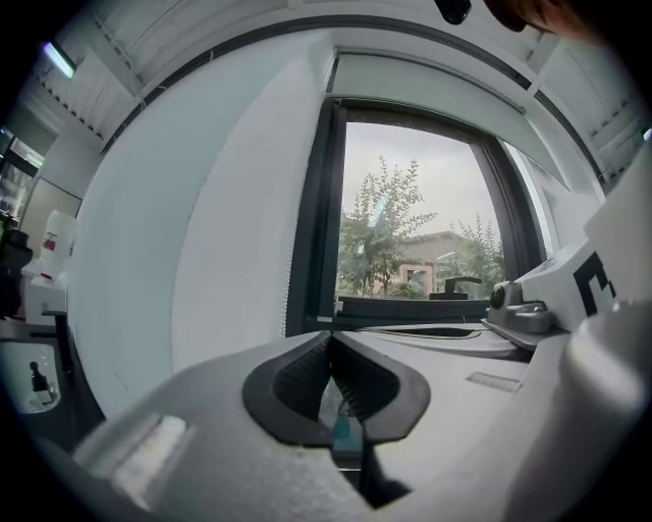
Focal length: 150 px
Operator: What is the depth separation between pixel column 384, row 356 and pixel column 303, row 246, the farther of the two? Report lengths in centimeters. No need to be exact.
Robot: 24 centimeters
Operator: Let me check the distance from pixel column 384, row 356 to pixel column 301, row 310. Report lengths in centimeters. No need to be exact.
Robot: 23 centimeters
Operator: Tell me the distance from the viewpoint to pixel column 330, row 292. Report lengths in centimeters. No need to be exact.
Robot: 32 centimeters
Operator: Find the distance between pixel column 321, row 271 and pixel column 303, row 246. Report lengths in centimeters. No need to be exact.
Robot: 7 centimeters
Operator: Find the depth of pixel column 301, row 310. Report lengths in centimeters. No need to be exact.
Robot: 28 centimeters
